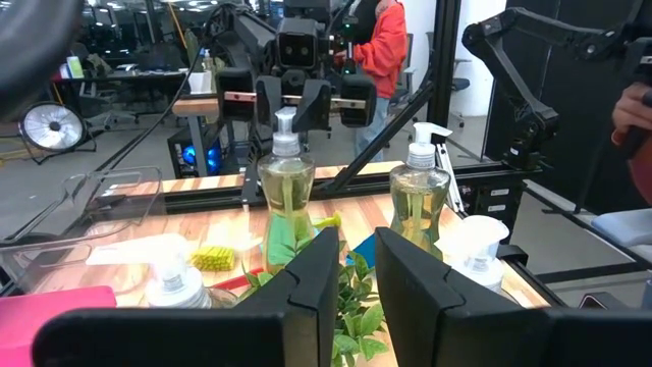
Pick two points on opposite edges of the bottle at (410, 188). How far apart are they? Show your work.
True size ≈ 6.1 cm
Edges: (391, 186), (447, 192)
Size in pixels = √((447 − 391)² + (192 − 186)²) = 56 px
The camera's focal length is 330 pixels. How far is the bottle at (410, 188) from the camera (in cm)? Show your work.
Depth = focal length × true size / size in pixels = 330 × 6.1 / 56 = 35.9 cm
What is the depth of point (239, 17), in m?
0.589
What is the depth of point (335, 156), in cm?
320.3
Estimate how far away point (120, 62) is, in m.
3.719
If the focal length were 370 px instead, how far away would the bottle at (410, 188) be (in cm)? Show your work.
Depth = focal length × true size / size in pixels = 370 × 6.1 / 56 = 40.3 cm
